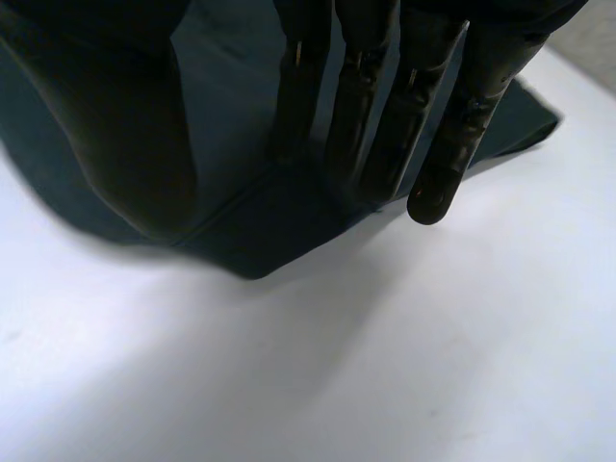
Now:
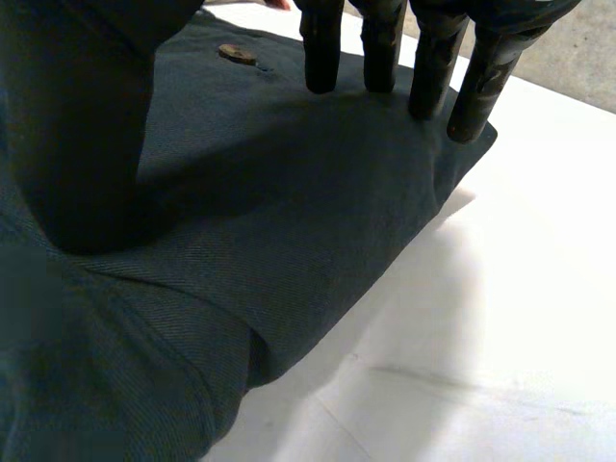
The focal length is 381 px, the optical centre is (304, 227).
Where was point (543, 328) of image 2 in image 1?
[476, 216]
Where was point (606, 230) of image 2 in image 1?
[534, 168]
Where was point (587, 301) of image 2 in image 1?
[506, 206]
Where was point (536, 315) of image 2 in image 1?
[474, 208]
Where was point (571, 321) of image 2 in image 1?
[493, 215]
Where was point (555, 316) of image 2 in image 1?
[485, 211]
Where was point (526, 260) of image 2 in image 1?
[477, 178]
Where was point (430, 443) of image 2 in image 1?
[407, 254]
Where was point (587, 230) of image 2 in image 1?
[521, 166]
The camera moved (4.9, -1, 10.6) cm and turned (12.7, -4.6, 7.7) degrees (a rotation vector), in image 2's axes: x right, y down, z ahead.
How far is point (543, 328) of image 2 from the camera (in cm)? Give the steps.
In image 1: (476, 216)
Lens distortion: small
Corrected for the turn = (476, 216) rotated by (-12.7, 4.6, -7.7) degrees = (519, 276)
Shift in y = 276 - 328 = -52 px
Pixels from centre = 276 - 227 = 49 px
Depth = (focal length × move down - pixels from centre × move ahead) / shift = (381 × (-1) - 49 × 10.6) / (-52) = (-381 - 519.4) / (-52) = -900.4 / (-52) = 17.3 cm
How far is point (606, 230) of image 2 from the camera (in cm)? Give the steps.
In image 1: (534, 168)
Lens distortion: small
Corrected for the turn = (534, 168) rotated by (-12.7, 4.6, -7.7) degrees = (568, 219)
Shift in x = 568 - 606 = -38 px
Pixels from centre = 568 - 304 = 264 px
Depth = (focal length × move right - pixels from centre × move ahead) / shift = (381 × 4.9 - 264 × 10.6) / (-38) = (1866.9 - 2798.4) / (-38) = -931.5 / (-38) = 24.5 cm
